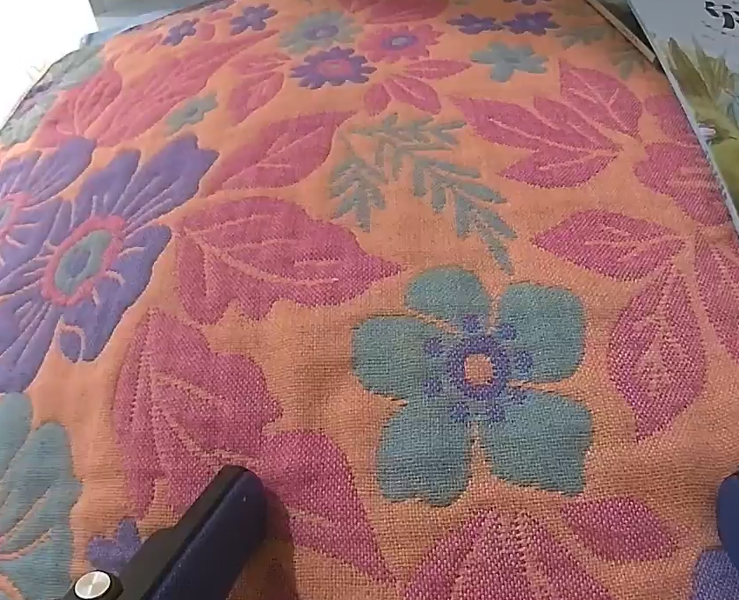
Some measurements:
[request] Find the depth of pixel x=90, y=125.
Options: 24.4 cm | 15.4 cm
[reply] 24.4 cm
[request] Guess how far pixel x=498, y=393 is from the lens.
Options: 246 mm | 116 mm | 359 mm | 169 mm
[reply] 116 mm
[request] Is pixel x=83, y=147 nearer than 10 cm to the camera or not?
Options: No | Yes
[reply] No
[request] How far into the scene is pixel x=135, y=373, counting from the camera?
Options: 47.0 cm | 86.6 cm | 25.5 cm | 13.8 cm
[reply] 13.8 cm
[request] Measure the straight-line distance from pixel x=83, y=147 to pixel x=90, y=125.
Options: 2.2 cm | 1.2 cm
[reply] 2.2 cm
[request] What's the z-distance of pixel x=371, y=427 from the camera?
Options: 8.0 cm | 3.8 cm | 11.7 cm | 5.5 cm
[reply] 11.7 cm
